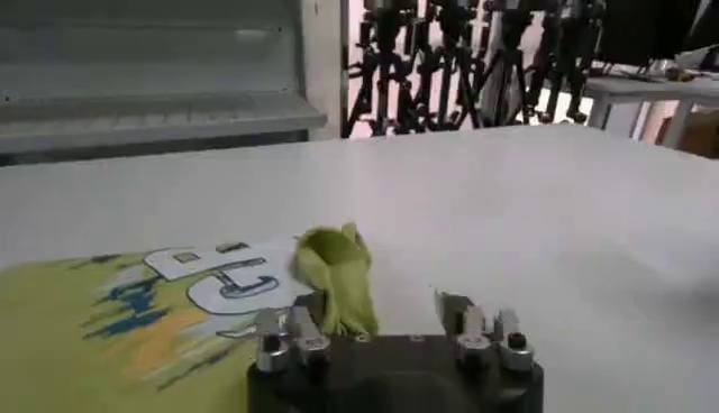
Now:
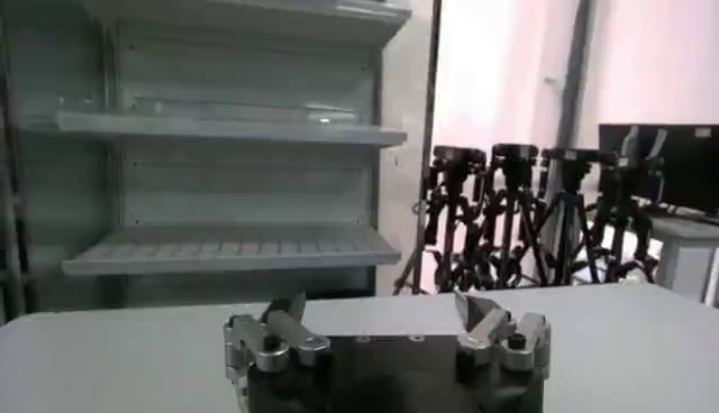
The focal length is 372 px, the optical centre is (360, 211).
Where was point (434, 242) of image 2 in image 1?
[369, 111]
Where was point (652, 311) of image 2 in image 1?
[569, 142]
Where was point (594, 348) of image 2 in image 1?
[506, 172]
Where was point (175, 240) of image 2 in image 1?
[62, 117]
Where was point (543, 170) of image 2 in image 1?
[484, 25]
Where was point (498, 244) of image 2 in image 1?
[434, 109]
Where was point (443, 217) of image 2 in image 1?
[375, 79]
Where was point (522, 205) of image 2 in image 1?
[461, 66]
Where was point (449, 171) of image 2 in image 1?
[380, 23]
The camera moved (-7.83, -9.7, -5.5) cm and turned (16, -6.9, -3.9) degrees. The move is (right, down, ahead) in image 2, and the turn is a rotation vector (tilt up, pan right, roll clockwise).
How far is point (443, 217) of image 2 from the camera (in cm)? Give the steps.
In image 1: (375, 79)
Lens distortion: small
With the camera's turn undone = (375, 79) rotated by (-16, 6.9, 3.9) degrees = (424, 190)
Disparity in y = 190 - 217 = -27 px
Pixels from centre = 190 - 211 = -21 px
Depth = (focal length * move down - pixels from centre * move ahead) / disparity = (372 * (-9.7) - (-21) * (-5.5)) / (-27) = (-3608.4 - 115.5) / (-27) = -3723.9 / (-27) = 137.9 cm
